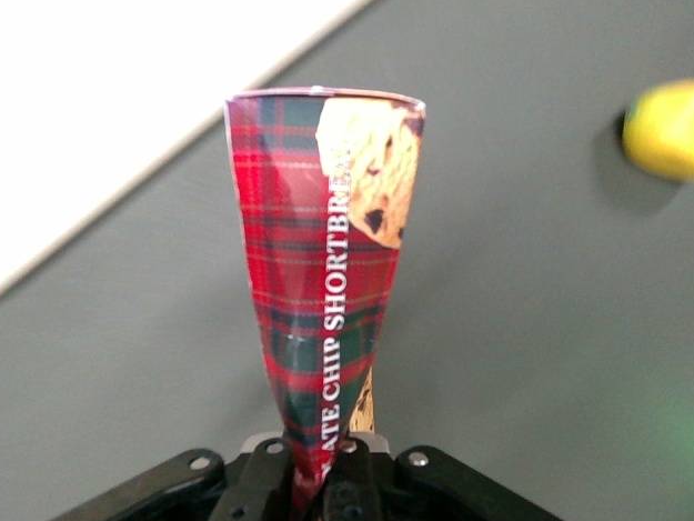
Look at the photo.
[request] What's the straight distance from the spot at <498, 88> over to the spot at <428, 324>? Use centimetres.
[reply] 16.7 centimetres.
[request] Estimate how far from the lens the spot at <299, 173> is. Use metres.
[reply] 0.080 metres.
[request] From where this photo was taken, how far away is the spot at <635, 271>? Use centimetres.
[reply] 32.6 centimetres.
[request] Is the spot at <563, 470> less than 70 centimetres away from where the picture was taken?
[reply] Yes.
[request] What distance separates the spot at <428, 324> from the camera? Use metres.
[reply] 0.304 metres.
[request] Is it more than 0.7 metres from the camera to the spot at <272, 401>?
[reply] No.
